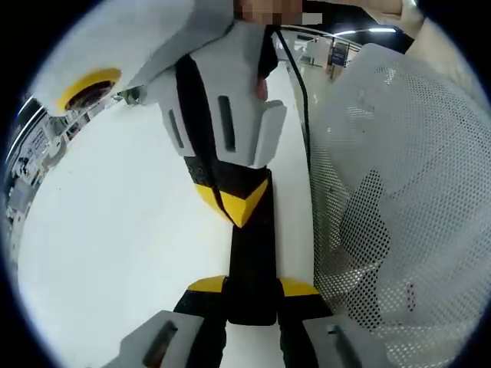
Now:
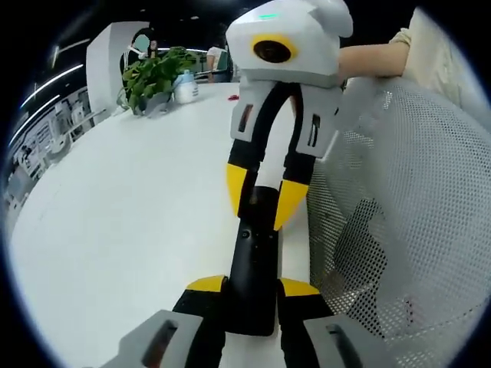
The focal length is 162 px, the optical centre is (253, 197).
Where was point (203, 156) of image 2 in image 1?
hidden
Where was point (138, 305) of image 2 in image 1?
[144, 302]
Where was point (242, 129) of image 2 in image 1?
moved
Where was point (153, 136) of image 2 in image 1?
[148, 123]
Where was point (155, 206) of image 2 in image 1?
[152, 199]
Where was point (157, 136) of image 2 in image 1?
[152, 123]
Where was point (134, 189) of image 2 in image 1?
[131, 183]
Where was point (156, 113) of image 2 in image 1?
[150, 99]
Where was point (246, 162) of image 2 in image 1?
moved
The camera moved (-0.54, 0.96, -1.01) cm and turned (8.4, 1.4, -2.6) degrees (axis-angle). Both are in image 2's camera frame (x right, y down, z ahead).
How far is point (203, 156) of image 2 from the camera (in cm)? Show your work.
In image 1: hidden, so can't triangulate
Depth by eye ≈ 25.6 cm
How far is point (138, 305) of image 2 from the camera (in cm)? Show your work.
In image 1: (144, 302)
Lens distortion: too large to triangulate
Depth by eye ≈ 9.4 cm
